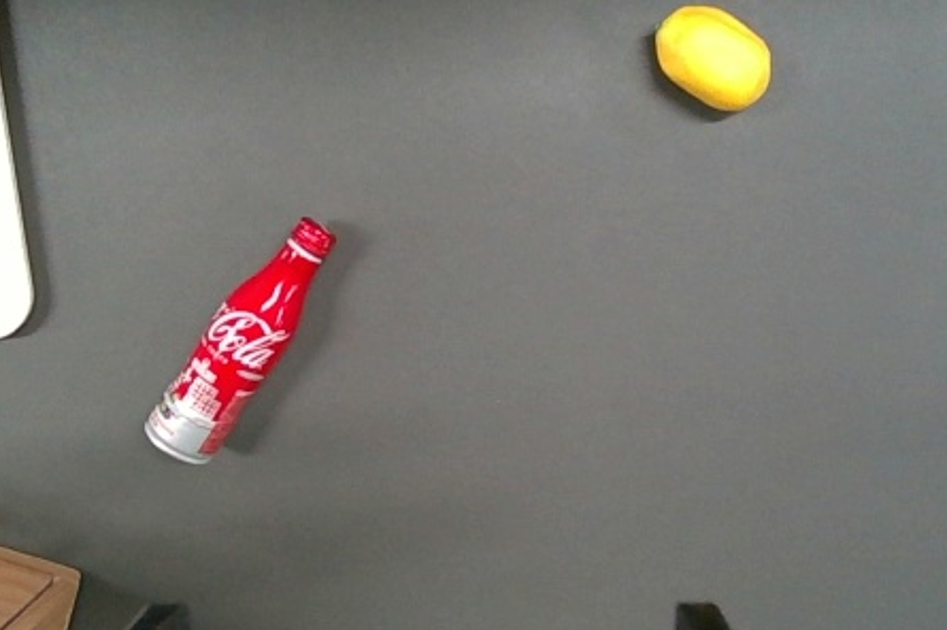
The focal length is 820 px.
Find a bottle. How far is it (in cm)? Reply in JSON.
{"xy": [250, 330], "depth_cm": 54.1}
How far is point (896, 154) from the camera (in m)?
0.59
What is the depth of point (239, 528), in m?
0.63
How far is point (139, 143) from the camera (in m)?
0.57
